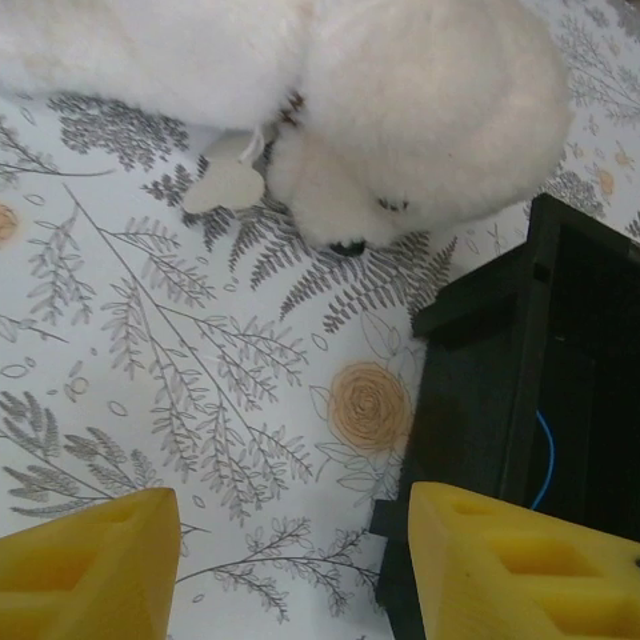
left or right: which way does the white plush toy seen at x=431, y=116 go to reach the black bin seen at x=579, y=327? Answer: right
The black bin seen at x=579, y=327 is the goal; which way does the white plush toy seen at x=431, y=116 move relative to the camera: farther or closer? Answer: farther
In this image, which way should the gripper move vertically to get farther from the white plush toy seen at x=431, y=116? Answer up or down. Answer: down
